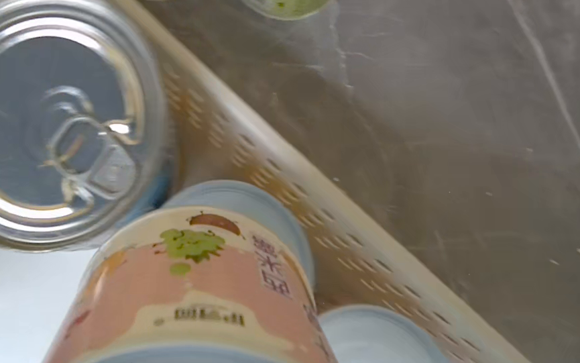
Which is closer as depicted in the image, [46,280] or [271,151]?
[271,151]

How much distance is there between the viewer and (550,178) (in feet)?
0.998

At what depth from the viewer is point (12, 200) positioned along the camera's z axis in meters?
0.136

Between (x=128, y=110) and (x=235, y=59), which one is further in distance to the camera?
(x=235, y=59)

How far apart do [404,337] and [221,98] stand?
0.120 m

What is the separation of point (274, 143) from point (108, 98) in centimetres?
6.8

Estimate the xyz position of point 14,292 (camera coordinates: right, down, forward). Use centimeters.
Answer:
(-15.4, 5.9, 22.8)

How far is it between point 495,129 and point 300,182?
0.162 m

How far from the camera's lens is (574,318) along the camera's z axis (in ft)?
0.977

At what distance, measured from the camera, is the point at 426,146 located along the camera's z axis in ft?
0.954

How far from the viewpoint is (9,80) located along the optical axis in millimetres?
139

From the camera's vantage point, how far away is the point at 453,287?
0.285 meters

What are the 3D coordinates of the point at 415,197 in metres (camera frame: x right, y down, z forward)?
(0.068, 0.008, 0.286)

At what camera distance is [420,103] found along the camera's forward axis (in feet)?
0.962

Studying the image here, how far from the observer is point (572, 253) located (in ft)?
0.990

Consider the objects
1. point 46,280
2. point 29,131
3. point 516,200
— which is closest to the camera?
point 29,131

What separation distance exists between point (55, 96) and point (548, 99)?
0.927 ft

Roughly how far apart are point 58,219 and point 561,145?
0.286m

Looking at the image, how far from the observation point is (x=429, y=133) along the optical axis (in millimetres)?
292

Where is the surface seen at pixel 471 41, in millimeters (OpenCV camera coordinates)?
(104, -80, 304)

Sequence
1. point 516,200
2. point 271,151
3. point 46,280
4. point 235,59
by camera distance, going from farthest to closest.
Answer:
point 516,200
point 235,59
point 46,280
point 271,151

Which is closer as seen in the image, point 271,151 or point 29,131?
point 29,131

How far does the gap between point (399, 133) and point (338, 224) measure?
109mm
